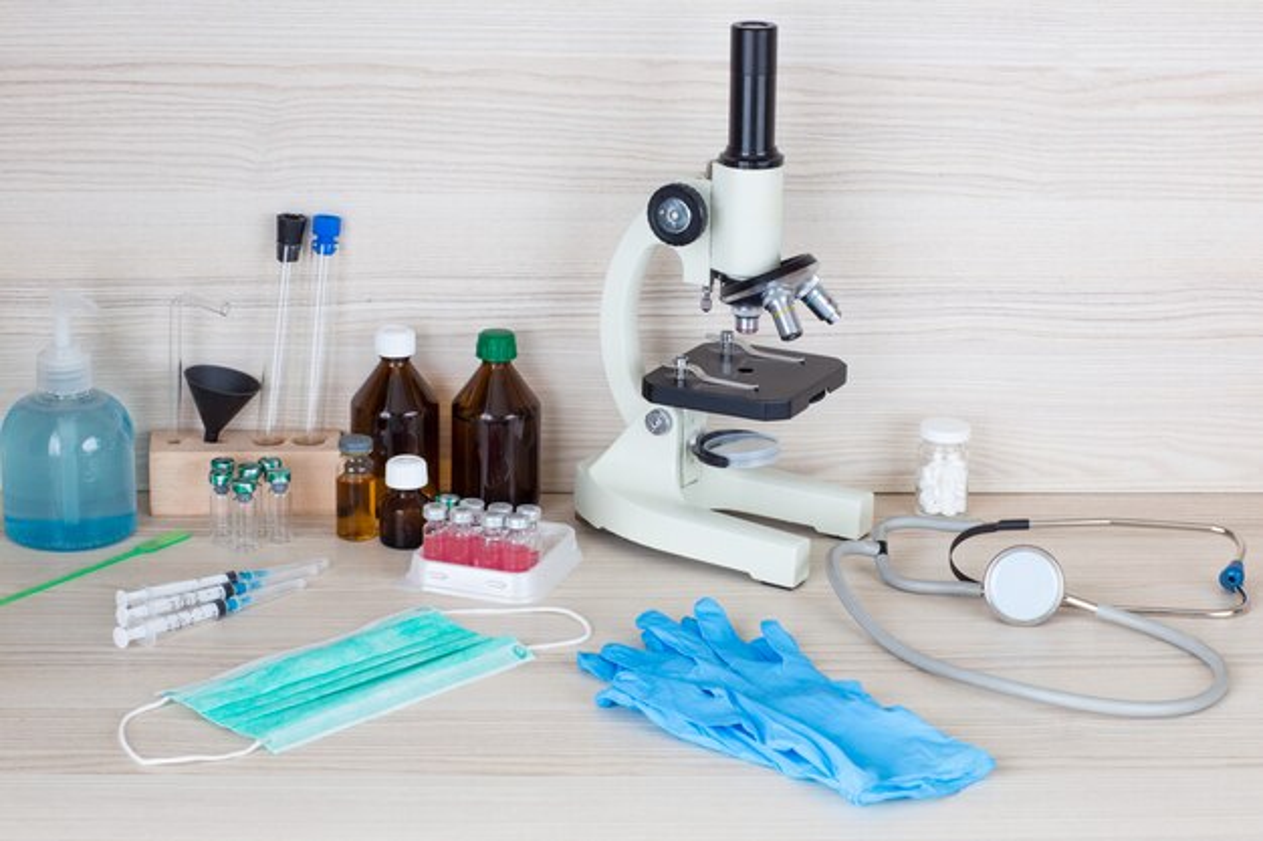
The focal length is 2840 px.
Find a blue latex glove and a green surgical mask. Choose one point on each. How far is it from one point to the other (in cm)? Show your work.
Blue latex glove: pixel (777, 708), depth ≈ 157.8 cm
Green surgical mask: pixel (346, 680), depth ≈ 161.9 cm
Difference in the image plane ≈ 24.5 cm
Depth difference = 161.9 − 157.8 = 4.1 cm
Straight-line distance = √(difference in the image plane² + depth difference²) = √(24.5² + 4.1²) = 24.8 cm
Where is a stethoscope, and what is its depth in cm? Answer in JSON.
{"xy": [1040, 602], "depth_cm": 171.7}
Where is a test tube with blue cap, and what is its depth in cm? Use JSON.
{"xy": [319, 319], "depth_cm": 190.4}
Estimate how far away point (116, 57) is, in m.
1.850
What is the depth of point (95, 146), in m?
1.864
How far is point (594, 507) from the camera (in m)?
1.849
